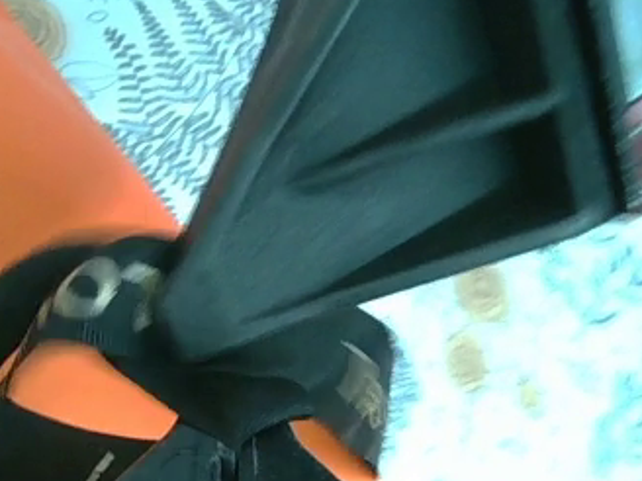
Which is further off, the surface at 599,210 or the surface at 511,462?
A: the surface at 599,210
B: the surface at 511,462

B: the surface at 511,462

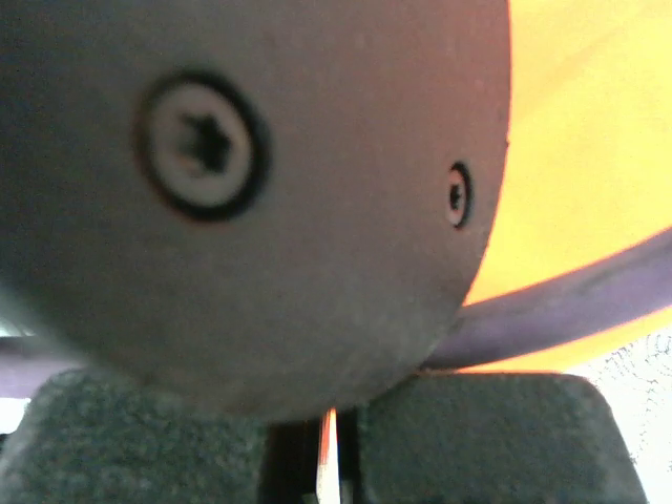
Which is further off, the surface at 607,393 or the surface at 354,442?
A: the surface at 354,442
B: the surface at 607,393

B: the surface at 607,393

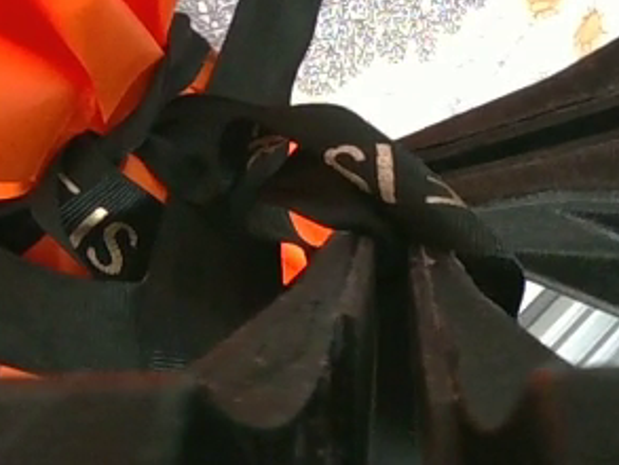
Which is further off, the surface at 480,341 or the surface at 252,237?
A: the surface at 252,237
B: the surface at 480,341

A: the surface at 252,237

